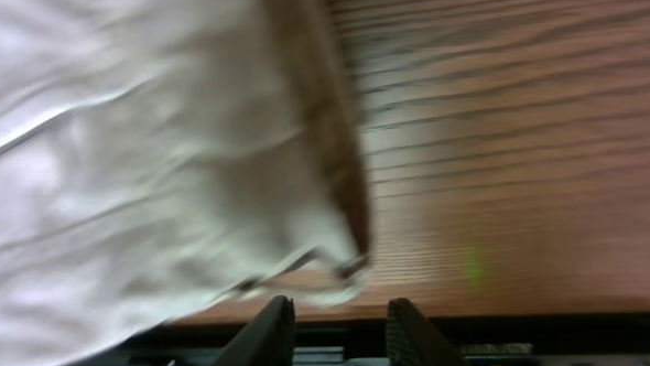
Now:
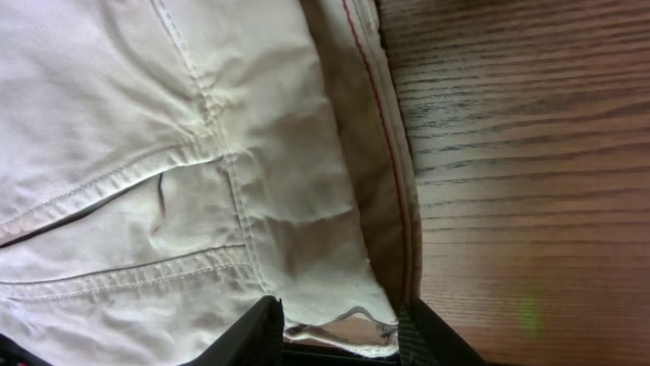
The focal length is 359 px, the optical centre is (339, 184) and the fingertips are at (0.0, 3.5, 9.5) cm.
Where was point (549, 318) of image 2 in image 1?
[488, 265]
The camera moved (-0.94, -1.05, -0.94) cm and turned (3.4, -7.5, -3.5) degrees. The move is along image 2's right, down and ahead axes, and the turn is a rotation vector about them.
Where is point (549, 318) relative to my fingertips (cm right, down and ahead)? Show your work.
Match in image 1: (488, 265)
Lens distortion: small
Without the rotation = (488, 265) rotated by (-3.4, 7.5, 3.5) degrees = (543, 305)
Disparity in y = 305 - 318 = -13 px
Pixels from centre = 305 - 184 = 121 px
Depth = (focal length * move down - pixels from centre * move ahead) / disparity = (359 * (-1.05) - 121 * (-0.94)) / (-13) = (-376.95 - (-113.74)) / (-13) = -263.21 / (-13) = 20.2 cm
Right of the camera: about 12.0 cm
Down from the camera: about 7.6 cm
From the fingertips = (right, down, depth) - fingertips = (12.0, 7.6, 20.2) - (0.0, 3.5, 9.5) = (12.0, 4.1, 10.7) cm
Between the fingers? no
